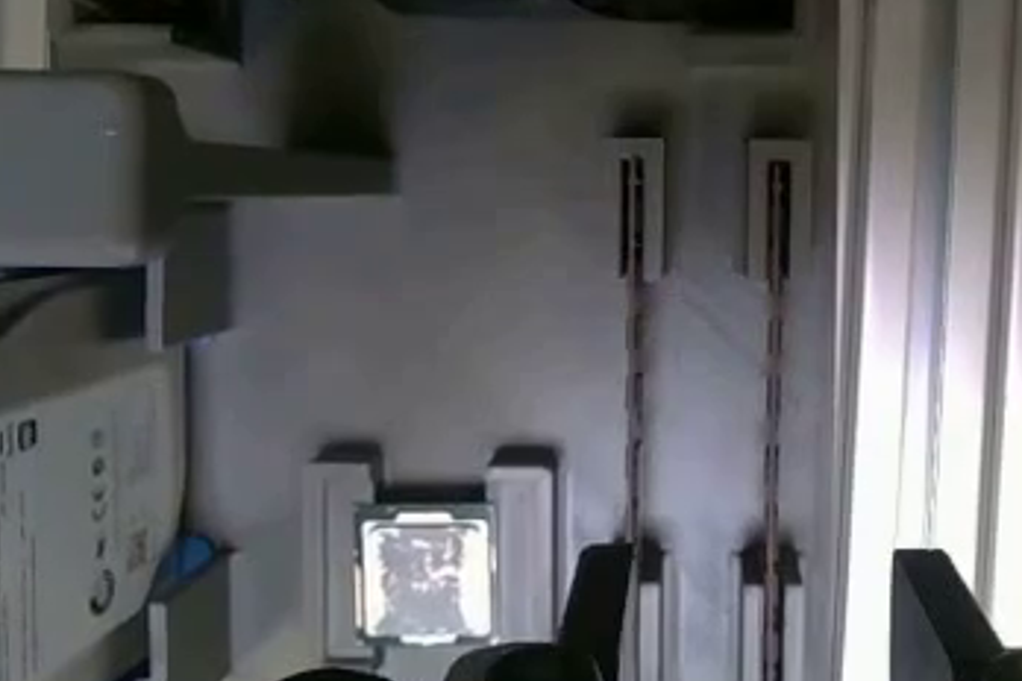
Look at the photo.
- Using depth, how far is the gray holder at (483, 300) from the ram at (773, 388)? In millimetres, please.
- 79 millimetres
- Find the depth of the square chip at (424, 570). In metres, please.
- 0.296 metres
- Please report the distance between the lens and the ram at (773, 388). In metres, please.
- 0.302 metres
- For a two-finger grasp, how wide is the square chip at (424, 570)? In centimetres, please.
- 3.4 centimetres
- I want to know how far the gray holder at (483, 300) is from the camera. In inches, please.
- 12.0 inches
